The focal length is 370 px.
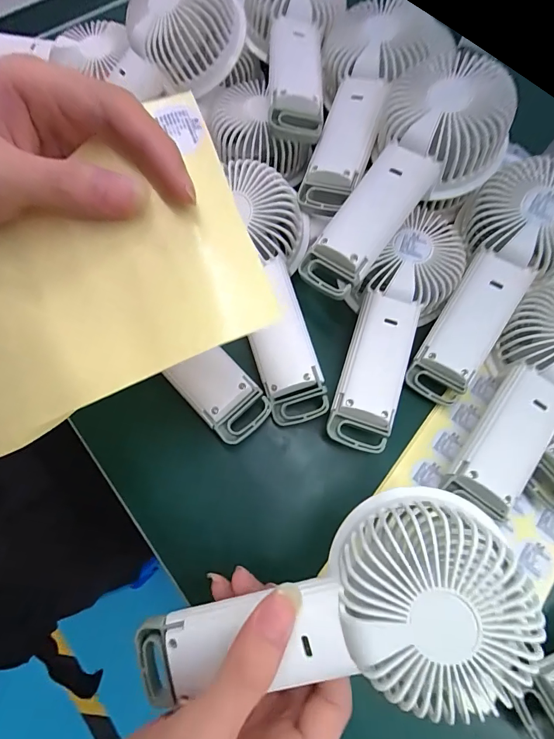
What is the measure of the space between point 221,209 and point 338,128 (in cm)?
23.5

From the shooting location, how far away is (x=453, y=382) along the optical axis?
24.6 cm

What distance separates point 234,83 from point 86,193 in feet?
0.762

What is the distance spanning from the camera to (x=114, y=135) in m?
0.148

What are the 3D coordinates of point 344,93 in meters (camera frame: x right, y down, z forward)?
(0.048, -0.198, 0.264)

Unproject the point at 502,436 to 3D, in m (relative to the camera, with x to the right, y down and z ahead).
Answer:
(0.140, 0.041, 0.228)

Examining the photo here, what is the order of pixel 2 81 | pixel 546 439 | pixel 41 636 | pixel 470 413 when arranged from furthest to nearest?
pixel 41 636 → pixel 470 413 → pixel 546 439 → pixel 2 81

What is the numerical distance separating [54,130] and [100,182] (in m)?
0.034

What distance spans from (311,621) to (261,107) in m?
0.345

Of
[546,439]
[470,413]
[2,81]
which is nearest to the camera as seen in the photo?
[2,81]

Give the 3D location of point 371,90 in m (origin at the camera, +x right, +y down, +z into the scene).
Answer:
(0.067, -0.198, 0.261)

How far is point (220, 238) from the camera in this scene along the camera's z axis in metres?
0.161

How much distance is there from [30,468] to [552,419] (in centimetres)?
39.1

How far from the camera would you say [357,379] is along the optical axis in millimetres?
237

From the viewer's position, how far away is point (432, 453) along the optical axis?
249 mm

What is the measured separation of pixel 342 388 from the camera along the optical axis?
0.784ft

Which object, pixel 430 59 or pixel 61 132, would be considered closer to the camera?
pixel 61 132

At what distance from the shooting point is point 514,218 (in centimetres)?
24.0

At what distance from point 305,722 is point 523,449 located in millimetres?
186

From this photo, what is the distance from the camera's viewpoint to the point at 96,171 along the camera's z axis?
153mm

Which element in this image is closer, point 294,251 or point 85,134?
point 85,134

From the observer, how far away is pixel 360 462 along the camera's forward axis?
0.261 meters

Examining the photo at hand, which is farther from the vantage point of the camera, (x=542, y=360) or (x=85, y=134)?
(x=542, y=360)
